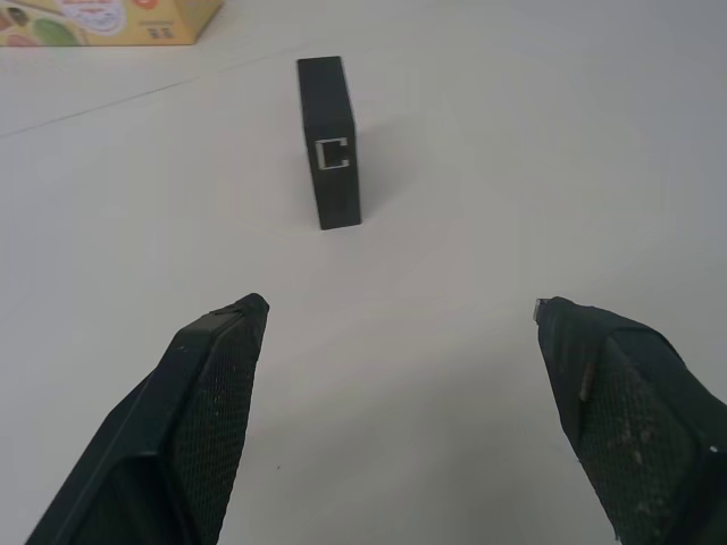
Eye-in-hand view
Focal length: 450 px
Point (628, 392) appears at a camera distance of 2.6 inches.
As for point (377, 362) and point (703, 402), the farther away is point (377, 362).
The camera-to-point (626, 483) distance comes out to 2.7 inches.
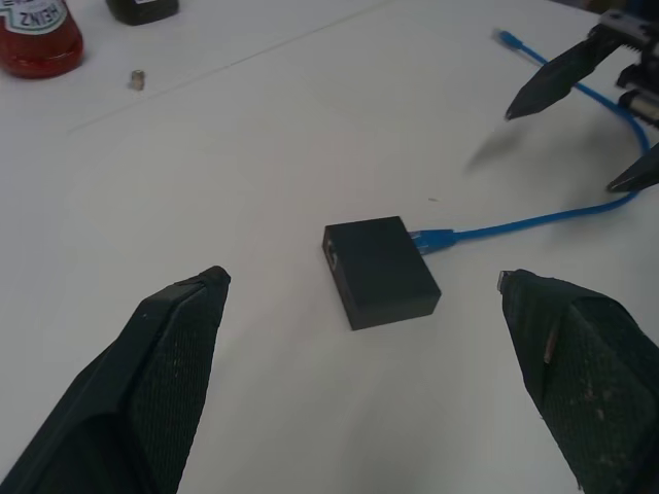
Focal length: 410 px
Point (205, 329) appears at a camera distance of 3.4 inches.
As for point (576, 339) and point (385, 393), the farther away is point (385, 393).
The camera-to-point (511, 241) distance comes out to 9.3 inches.
